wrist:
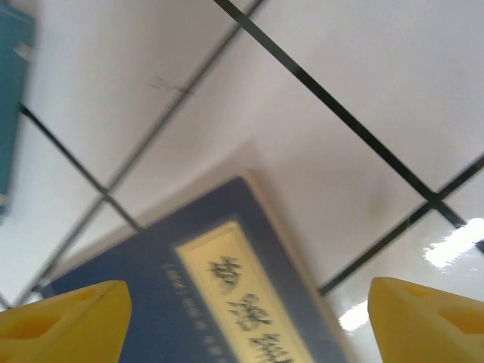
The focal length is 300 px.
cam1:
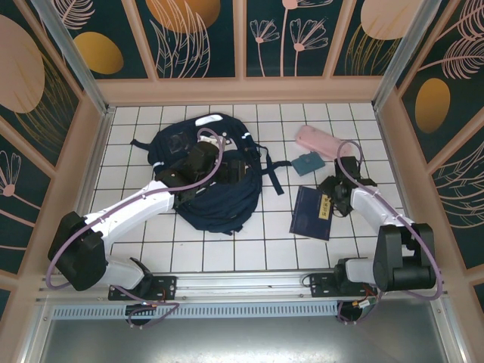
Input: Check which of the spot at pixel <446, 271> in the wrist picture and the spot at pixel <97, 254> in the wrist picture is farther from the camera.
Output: Of the spot at pixel <446, 271> in the wrist picture and the spot at pixel <97, 254> in the wrist picture, the more remote from the camera is the spot at pixel <97, 254> in the wrist picture.
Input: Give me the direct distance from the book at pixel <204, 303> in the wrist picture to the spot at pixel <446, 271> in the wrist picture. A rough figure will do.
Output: Straight-line distance, the book at pixel <204, 303> in the wrist picture to the spot at pixel <446, 271> in the wrist picture: 10 cm.
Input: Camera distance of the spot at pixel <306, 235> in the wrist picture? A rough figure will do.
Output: The range from the camera to the spot at pixel <306, 235> in the wrist picture is 12 cm.
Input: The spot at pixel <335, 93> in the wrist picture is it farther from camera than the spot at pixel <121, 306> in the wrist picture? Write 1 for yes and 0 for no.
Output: 1
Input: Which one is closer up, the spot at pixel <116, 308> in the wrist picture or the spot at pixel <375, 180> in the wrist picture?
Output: Measured from the camera, the closer of the spot at pixel <116, 308> in the wrist picture and the spot at pixel <375, 180> in the wrist picture is the spot at pixel <116, 308> in the wrist picture.
